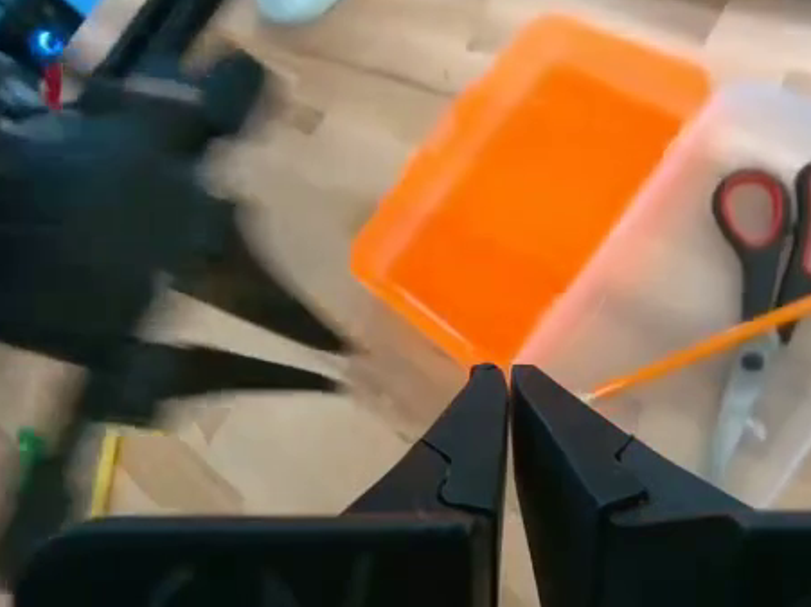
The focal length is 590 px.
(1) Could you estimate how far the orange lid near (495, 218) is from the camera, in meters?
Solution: 0.384 m.
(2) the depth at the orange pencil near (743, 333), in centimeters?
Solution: Depth: 30.2 cm.
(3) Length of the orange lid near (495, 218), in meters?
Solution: My estimate is 0.225 m.
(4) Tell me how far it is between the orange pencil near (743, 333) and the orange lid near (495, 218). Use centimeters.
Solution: Close to 16.5 cm.
